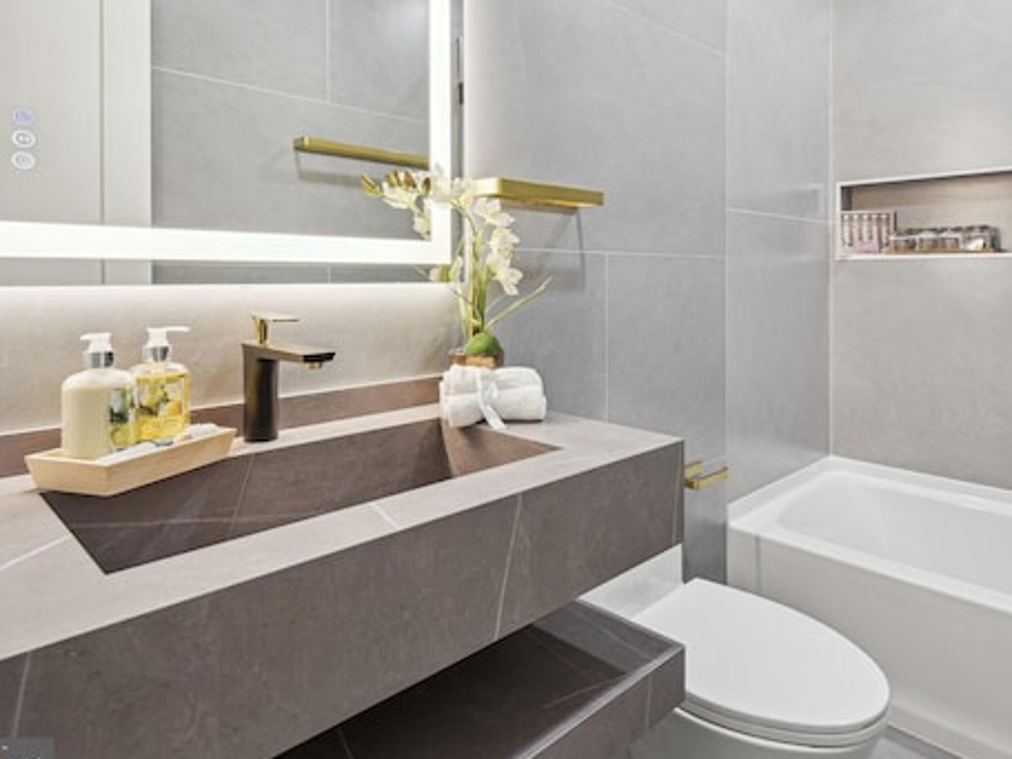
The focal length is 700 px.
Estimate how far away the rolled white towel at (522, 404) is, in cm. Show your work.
Edge pixels: (492, 405), (547, 403)
True size ~ 9.2 cm
Size in pixels = sqrt((547 - 492)**2 + (405 - 403)**2) = 55 px
Distance = focal length * true size / size in pixels = 700 * 9.2 / 55 = 117.1 cm
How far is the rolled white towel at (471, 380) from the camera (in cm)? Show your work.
Edge pixels: (440, 381), (494, 375)
True size ~ 9.1 cm
Size in pixels = sqrt((494 - 440)**2 + (381 - 375)**2) = 54 px
Distance = focal length * true size / size in pixels = 700 * 9.1 / 54 = 118.0 cm
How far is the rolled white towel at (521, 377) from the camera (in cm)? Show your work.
Edge pixels: (494, 378), (541, 376)
True size ~ 7.9 cm
Size in pixels = sqrt((541 - 494)**2 + (378 - 376)**2) = 47 px
Distance = focal length * true size / size in pixels = 700 * 7.9 / 47 = 117.7 cm
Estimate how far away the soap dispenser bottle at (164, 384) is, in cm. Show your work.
Edge pixels: (158, 326), (164, 443)
True size ~ 14.8 cm
Size in pixels = sqrt((164 - 158)**2 + (443 - 326)**2) = 117 px
Distance = focal length * true size / size in pixels = 700 * 14.8 / 117 = 88.5 cm
